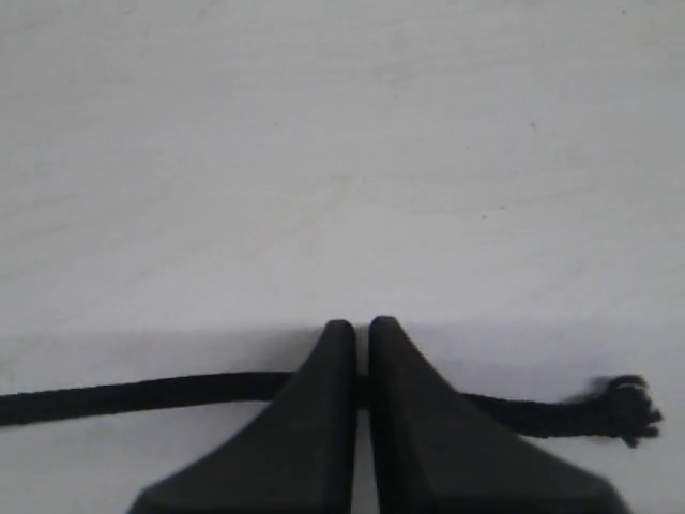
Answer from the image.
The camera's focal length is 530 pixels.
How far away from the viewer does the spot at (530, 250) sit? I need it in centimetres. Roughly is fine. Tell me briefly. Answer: That's 14 centimeters.
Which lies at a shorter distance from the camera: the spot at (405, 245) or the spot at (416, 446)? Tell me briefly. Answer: The nearer one is the spot at (416, 446).
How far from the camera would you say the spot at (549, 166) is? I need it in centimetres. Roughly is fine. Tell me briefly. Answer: Roughly 15 centimeters from the viewpoint.
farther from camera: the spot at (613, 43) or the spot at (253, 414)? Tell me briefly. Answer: It's the spot at (613, 43).
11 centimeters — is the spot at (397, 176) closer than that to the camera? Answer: no
